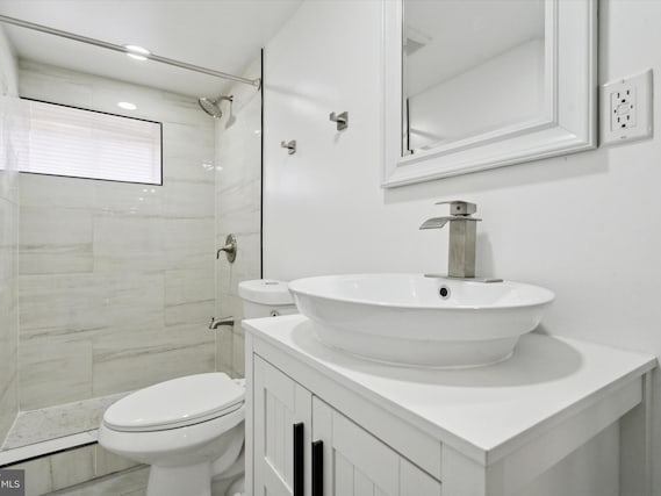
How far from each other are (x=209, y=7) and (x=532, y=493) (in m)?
2.05

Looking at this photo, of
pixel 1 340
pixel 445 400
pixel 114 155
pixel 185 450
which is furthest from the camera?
pixel 114 155

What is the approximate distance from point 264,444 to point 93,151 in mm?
2312

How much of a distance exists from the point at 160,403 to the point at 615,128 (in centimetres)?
167

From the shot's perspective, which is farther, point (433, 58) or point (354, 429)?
point (433, 58)

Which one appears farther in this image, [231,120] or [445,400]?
[231,120]

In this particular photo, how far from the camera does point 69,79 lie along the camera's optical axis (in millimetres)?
2134

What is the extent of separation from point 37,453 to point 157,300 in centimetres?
105

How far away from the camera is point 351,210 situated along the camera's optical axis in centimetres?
131

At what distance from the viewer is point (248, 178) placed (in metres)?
2.15

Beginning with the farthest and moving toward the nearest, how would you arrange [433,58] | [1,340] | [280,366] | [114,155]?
[114,155] > [1,340] > [433,58] > [280,366]

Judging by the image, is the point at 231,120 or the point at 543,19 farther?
the point at 231,120

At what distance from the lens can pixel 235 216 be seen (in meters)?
2.33

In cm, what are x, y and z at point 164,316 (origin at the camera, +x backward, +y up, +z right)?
(-242, -49, -120)

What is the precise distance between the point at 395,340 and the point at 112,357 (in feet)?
7.85

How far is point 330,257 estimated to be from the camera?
4.62 ft

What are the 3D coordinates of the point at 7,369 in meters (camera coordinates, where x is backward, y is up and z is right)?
(-1.75, -0.65, -1.72)

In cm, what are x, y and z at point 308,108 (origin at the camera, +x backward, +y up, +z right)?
(-158, 64, -10)

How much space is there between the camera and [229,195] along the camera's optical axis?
243 cm

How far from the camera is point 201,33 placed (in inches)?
71.6

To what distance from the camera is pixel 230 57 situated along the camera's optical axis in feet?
6.84

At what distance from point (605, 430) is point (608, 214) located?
15.7 inches

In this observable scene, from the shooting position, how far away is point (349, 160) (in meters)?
1.33
